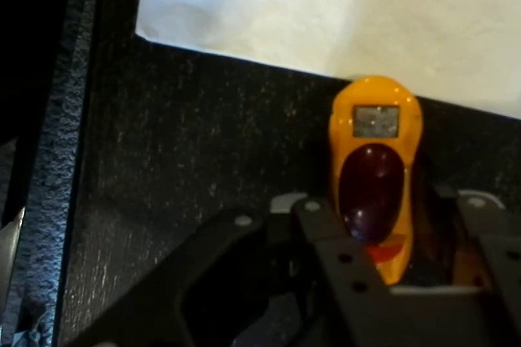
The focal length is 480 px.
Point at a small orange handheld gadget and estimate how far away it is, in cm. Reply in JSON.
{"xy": [376, 123], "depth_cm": 15.5}
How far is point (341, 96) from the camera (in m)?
0.156
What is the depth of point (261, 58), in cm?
15.9
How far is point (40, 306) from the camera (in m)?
0.657
